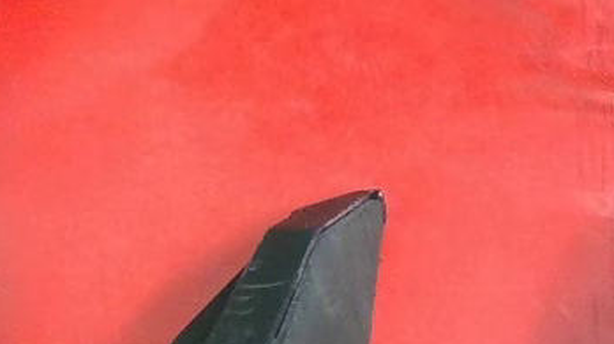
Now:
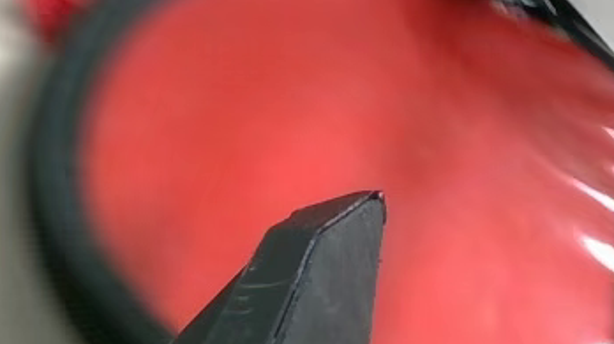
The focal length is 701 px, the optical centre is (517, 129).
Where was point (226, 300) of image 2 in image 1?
on the gripper
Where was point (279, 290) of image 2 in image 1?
on the gripper
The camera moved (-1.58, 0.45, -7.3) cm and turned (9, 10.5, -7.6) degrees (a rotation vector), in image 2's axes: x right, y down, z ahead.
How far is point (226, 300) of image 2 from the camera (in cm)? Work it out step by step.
In image 1: it moves with the camera, so can't triangulate
Depth ≈ 6.9 cm
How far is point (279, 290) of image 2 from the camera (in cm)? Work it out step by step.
In image 1: it moves with the camera, so can't triangulate
Depth ≈ 6.9 cm
